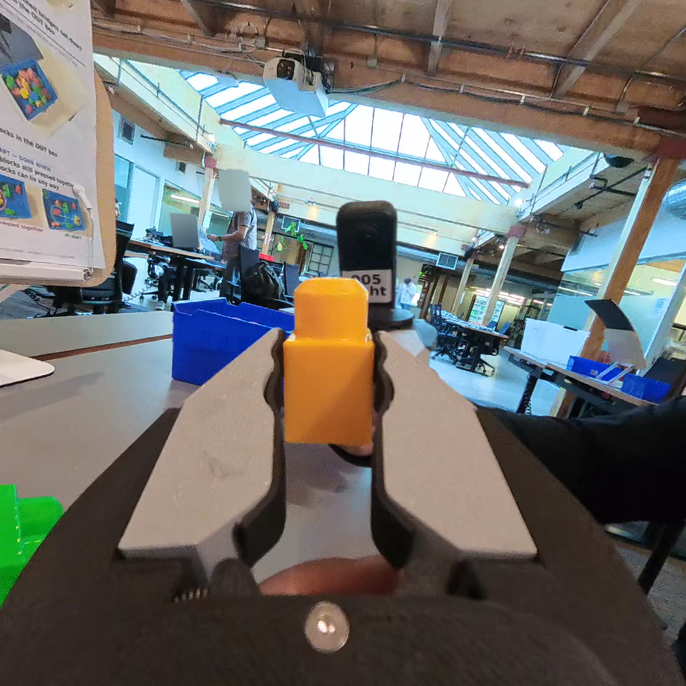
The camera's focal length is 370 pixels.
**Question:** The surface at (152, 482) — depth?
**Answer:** About 7.1 centimetres

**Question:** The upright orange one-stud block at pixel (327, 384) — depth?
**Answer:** About 12.8 centimetres

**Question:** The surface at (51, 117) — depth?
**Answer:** About 36.4 centimetres

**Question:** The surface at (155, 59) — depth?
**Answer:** About 440.7 centimetres

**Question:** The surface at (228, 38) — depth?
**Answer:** About 417.0 centimetres

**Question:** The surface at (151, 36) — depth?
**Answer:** About 426.0 centimetres

